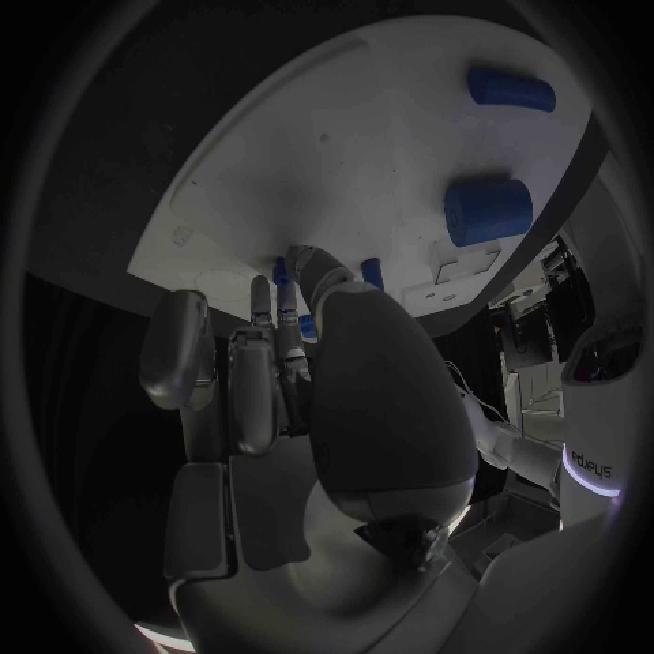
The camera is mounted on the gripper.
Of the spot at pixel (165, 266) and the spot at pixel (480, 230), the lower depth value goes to the spot at pixel (480, 230).
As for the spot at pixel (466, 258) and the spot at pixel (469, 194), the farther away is the spot at pixel (466, 258).
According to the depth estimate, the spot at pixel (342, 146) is 64mm from the camera.
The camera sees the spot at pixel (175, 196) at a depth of 66mm.
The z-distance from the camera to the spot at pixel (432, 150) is 74mm.
